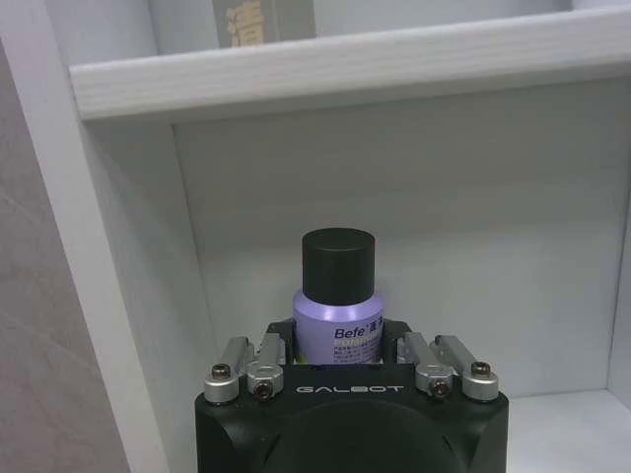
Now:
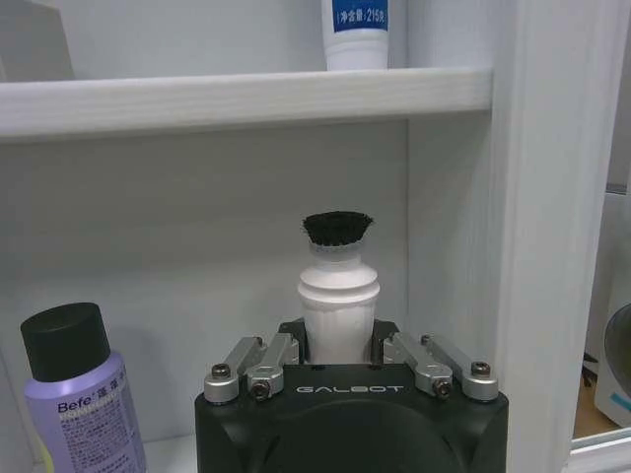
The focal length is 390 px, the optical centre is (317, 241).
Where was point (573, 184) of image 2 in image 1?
out of view
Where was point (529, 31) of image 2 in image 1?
out of view
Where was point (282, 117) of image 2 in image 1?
[597, 64]
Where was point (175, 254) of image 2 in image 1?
[375, 231]
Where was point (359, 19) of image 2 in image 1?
out of view
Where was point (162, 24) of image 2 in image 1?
out of view
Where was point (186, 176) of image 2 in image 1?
[394, 149]
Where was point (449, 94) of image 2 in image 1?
out of view
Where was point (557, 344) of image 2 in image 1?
out of view
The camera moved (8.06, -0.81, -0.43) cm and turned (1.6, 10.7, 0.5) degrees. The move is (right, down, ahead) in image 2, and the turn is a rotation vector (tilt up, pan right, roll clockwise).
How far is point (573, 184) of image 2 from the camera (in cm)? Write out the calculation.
Same point in image 1: out of view, so can't triangulate
Depth ≈ 15.9 cm
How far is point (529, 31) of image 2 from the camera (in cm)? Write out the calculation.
Same point in image 1: out of view, so can't triangulate
Depth ≈ 14.3 cm
